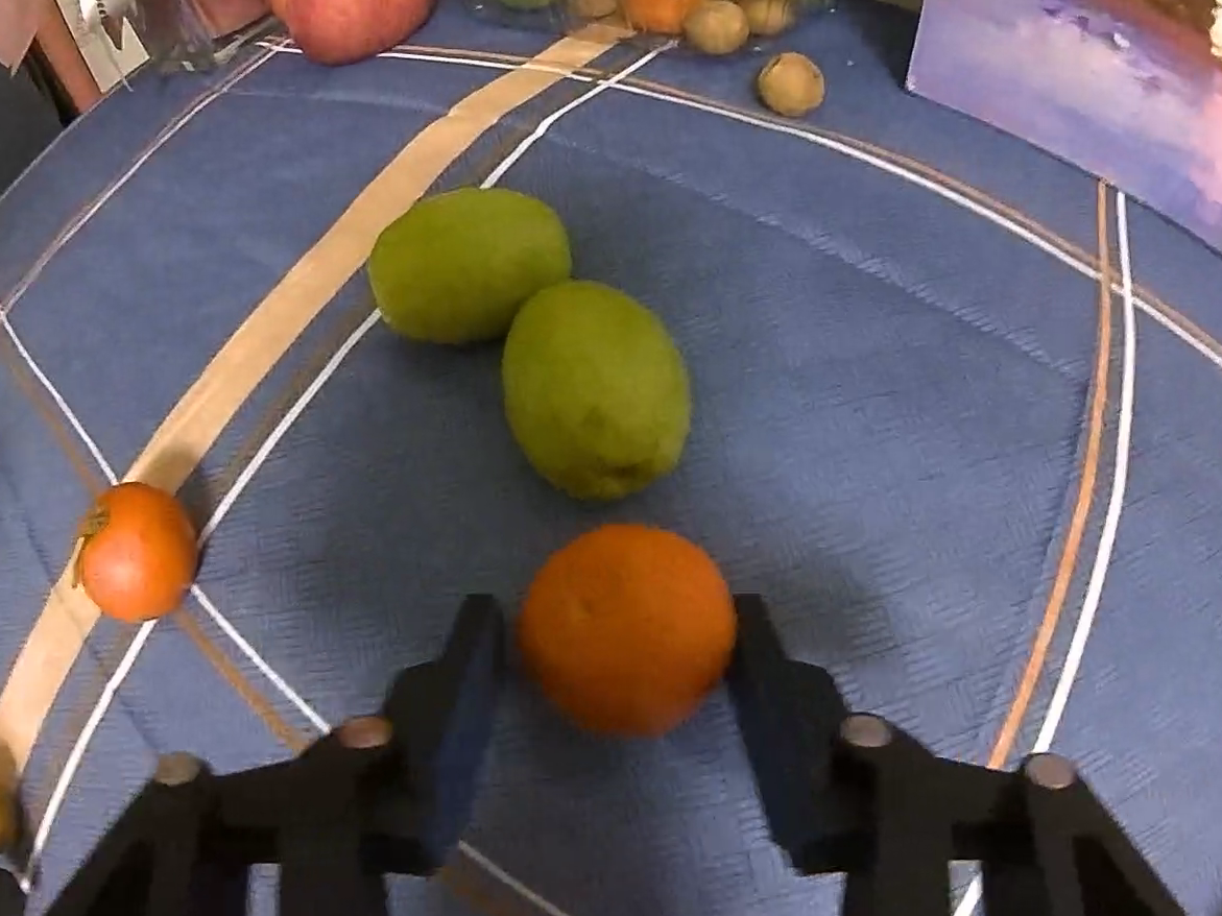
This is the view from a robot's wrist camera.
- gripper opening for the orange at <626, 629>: 4 cm
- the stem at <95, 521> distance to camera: 12 cm
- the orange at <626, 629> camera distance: 10 cm
